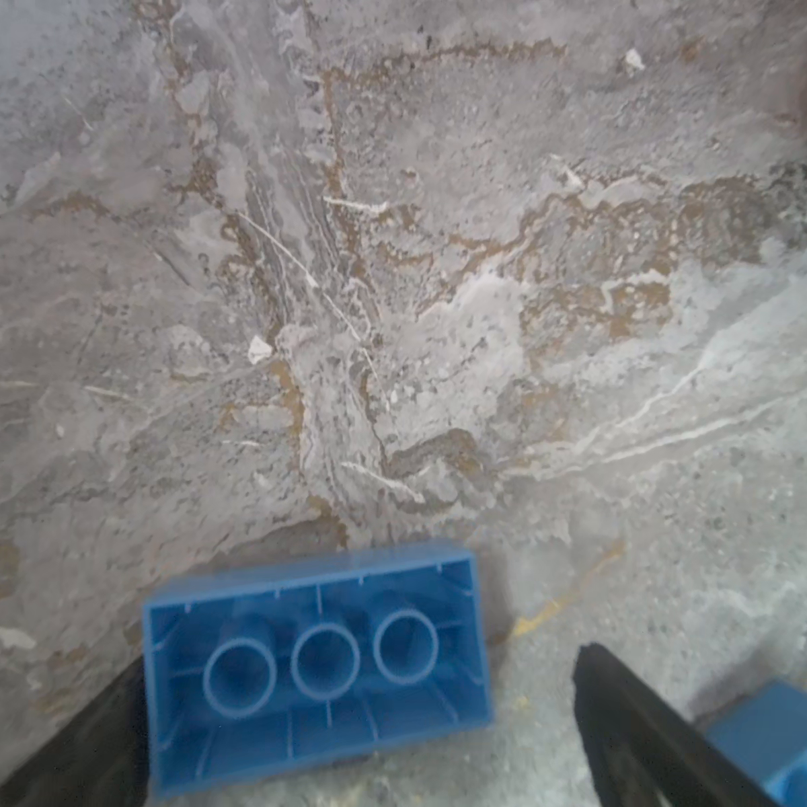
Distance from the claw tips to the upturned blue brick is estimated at 1.3 cm.
